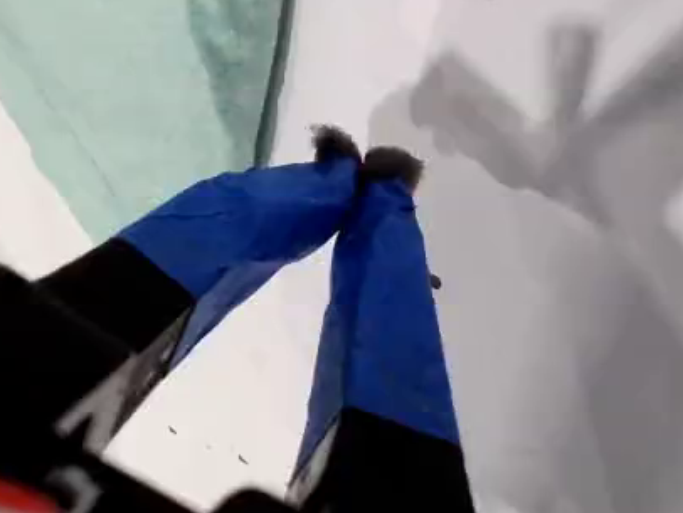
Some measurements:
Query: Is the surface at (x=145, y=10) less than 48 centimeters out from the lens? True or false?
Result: True
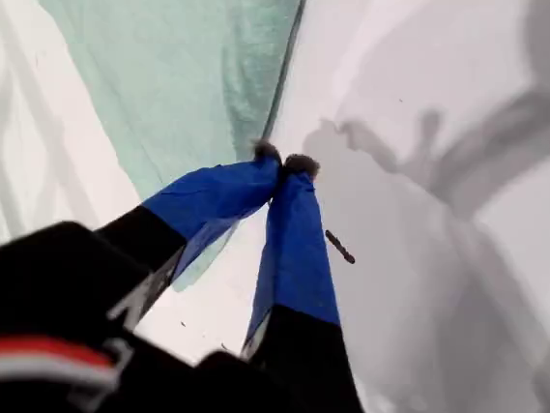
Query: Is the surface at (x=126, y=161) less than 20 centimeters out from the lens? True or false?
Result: False
